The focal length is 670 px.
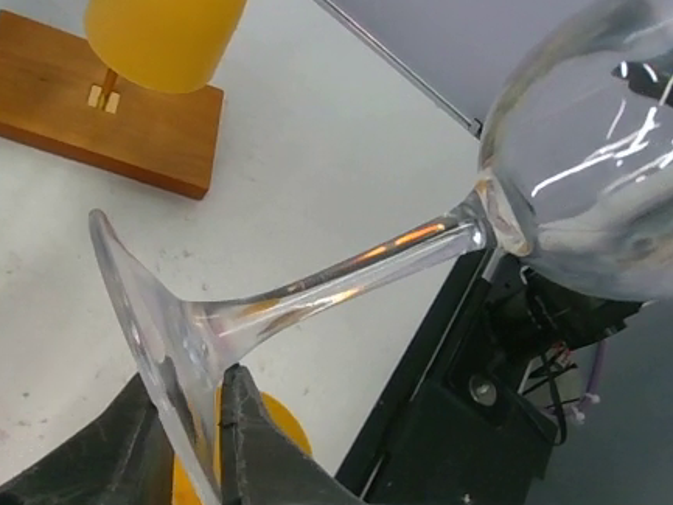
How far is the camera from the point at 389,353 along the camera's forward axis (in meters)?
0.62

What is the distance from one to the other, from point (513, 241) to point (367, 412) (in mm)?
443

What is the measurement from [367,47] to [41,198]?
45.4cm

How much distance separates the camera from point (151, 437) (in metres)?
0.09

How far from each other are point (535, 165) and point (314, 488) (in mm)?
97

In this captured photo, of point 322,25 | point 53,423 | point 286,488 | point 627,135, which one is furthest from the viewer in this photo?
point 322,25

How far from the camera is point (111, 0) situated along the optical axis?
0.36 meters

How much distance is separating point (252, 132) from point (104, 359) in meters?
0.28

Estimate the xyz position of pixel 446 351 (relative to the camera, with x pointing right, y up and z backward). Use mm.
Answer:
(100, -94, -650)

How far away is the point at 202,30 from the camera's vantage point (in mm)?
370

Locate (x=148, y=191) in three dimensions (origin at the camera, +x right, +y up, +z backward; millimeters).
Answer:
(-164, 53, -572)

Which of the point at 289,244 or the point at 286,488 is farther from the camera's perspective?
the point at 289,244

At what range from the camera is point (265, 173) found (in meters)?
0.65

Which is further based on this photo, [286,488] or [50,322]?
[50,322]

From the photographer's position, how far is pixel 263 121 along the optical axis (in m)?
0.68

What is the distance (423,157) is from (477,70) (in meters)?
0.16

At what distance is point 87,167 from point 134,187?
43 mm

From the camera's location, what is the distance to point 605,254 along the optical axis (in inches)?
6.19

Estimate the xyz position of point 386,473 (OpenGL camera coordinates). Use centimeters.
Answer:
(4.0, -18.3, -55.9)

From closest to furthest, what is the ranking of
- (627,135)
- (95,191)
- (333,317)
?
(627,135)
(95,191)
(333,317)

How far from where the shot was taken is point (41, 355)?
457 millimetres

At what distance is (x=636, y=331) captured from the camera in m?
0.82

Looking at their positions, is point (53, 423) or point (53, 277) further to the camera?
point (53, 277)
